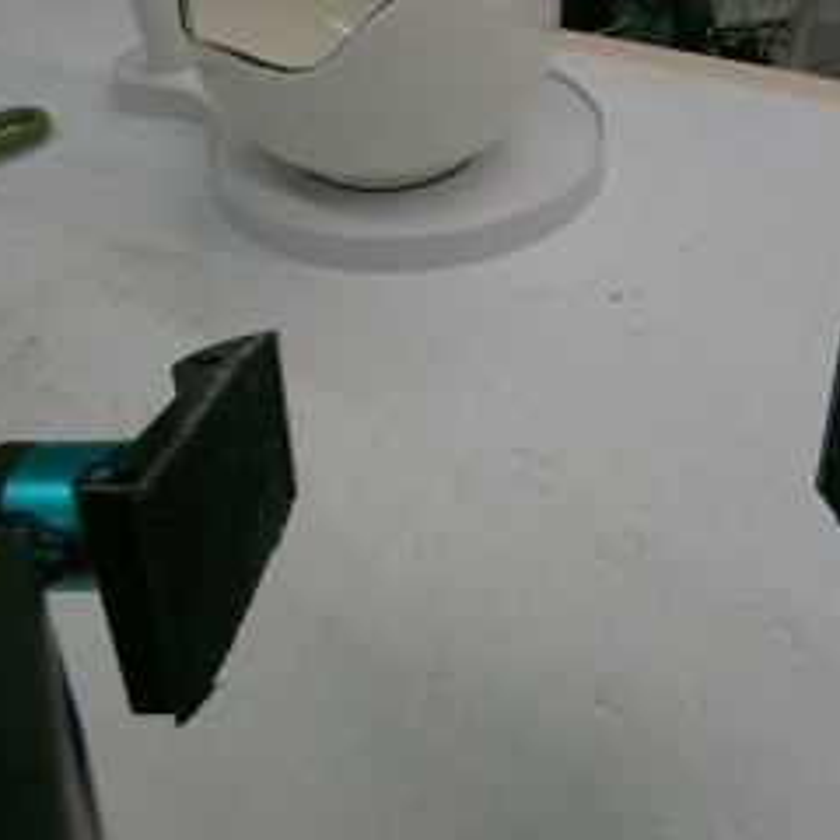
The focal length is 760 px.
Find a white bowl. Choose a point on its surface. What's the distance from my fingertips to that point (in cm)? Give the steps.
Where the fingertips would meet: at (556, 463), depth ~ 11.2 cm
White bowl: at (369, 89), depth ~ 23.4 cm
Ahead = object depth - fingertip depth = 23.4 - 11.2 = 12.2 cm
Right of the fingertips ~ -4.8 cm
Down from the fingertips ~ -10.8 cm
Distance = sqrt(ahead**2 + right**2 + down**2) = sqrt(12.2**2 + (-4.8)**2 + (-10.8)**2) = 17.0 cm
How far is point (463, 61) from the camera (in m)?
0.237
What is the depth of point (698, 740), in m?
0.162
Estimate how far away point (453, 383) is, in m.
0.237
